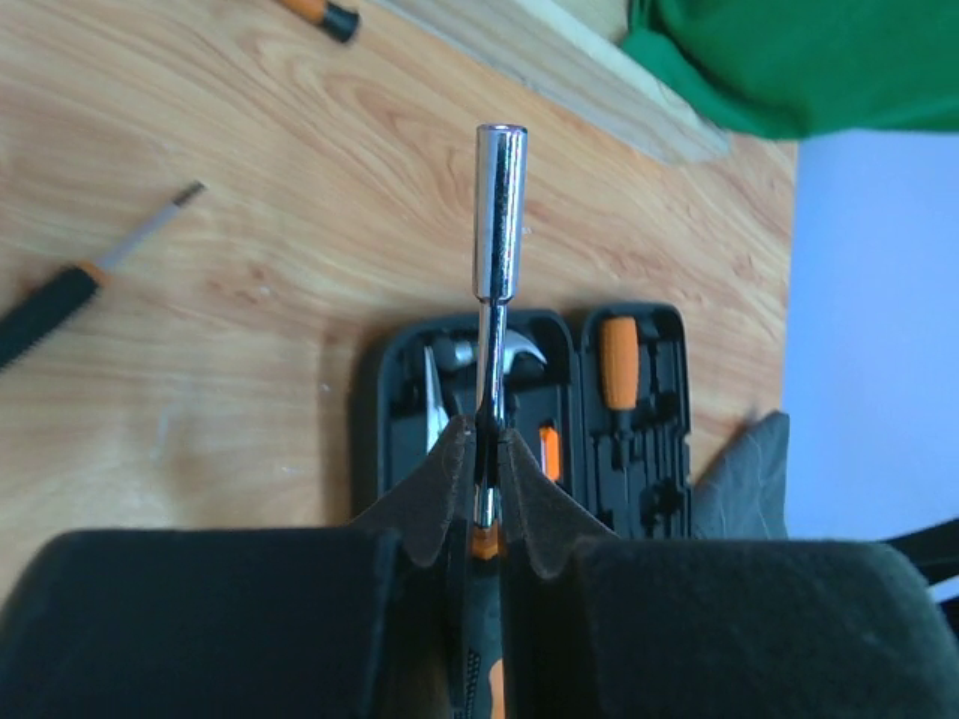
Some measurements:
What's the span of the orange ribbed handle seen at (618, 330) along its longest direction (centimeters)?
6.2 cm.
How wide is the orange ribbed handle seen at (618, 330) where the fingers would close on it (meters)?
roughly 0.026 m
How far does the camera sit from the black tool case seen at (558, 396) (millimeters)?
348 mm.
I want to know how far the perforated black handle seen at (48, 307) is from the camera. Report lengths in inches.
Close to 7.2 in.
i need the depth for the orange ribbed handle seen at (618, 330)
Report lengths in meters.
Maybe 0.398 m.
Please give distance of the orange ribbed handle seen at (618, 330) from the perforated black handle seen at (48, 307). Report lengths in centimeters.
Estimated: 31.3 cm.
